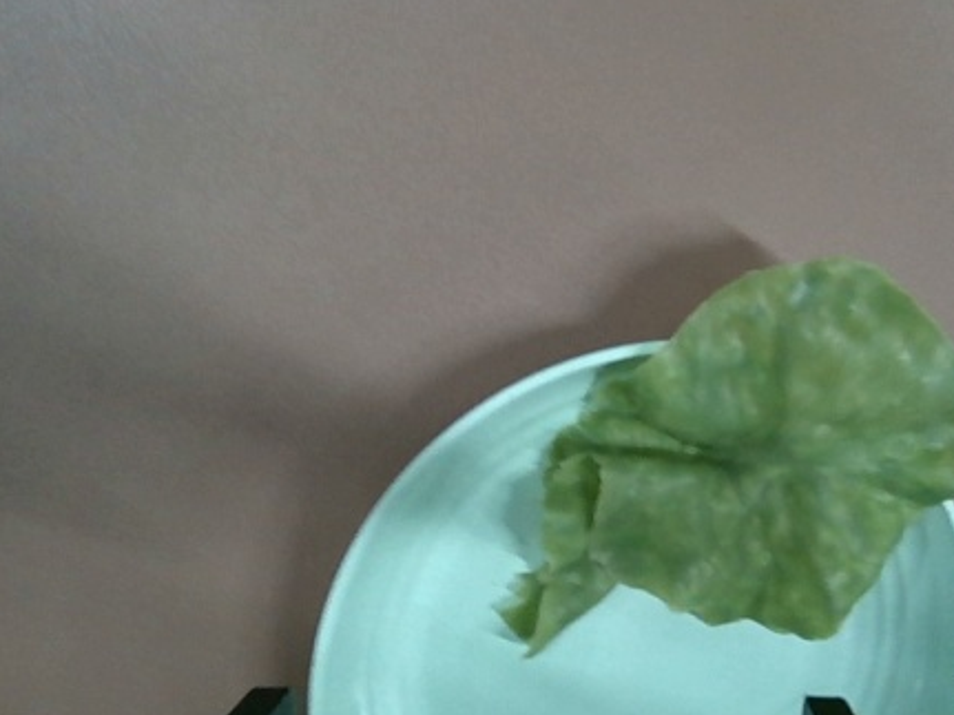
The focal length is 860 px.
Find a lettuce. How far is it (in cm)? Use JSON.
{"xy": [742, 474], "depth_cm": 24.3}
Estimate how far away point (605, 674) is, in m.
0.260
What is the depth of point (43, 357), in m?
0.216
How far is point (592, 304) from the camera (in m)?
0.249
